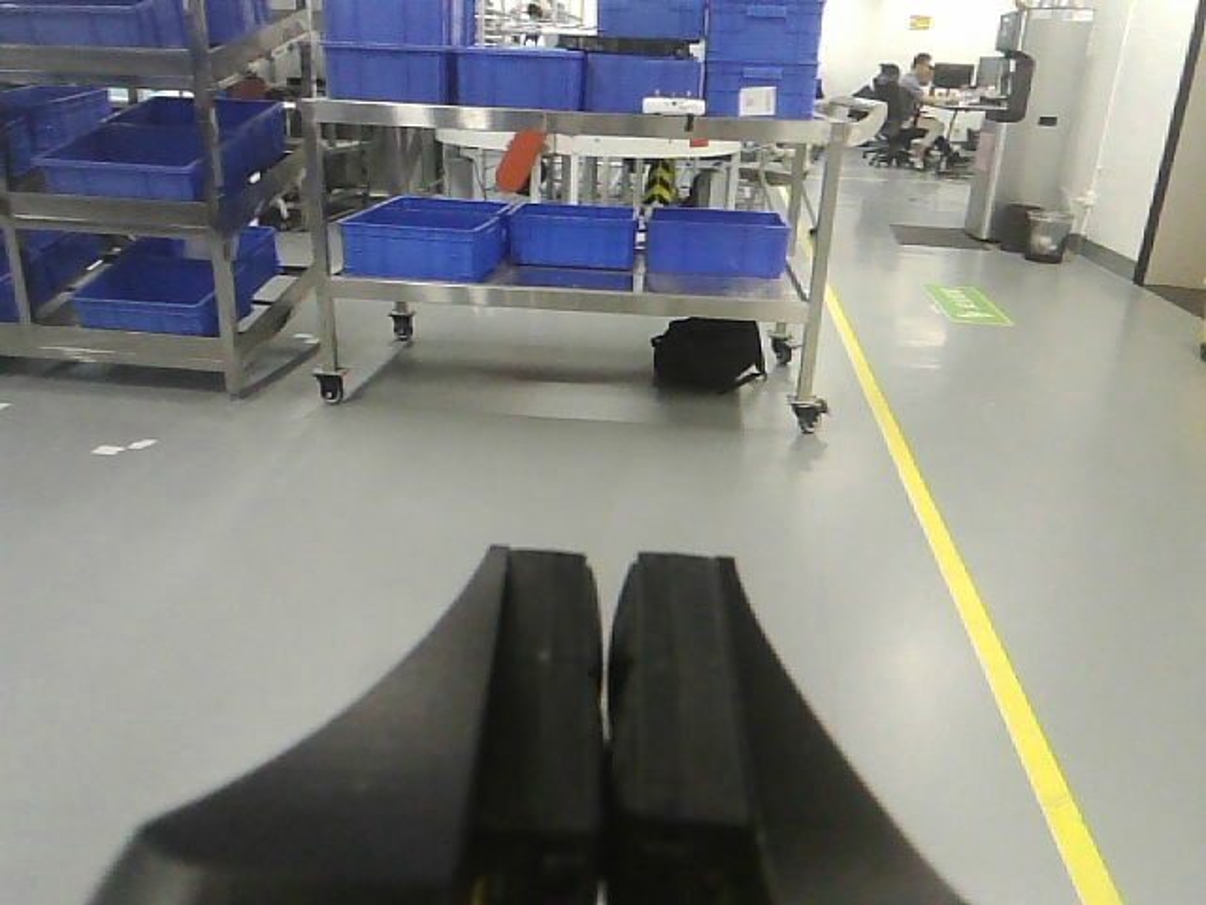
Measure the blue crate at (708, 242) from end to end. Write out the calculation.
True size: about 44.0 cm
Edges: (647, 239), (786, 246)
Size in pixels = sqrt((786 - 647)^2 + (246 - 239)^2) = 139 px
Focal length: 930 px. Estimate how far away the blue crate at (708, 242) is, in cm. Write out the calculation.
Depth = focal length * true size / size in pixels = 930 * 44.0 / 139 = 294.4 cm
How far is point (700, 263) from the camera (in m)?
2.906
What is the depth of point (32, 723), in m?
1.496
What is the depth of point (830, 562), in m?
2.020
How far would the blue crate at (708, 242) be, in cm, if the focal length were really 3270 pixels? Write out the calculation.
Depth = focal length * true size / size in pixels = 3270 * 44.0 / 139 = 1035.1 cm
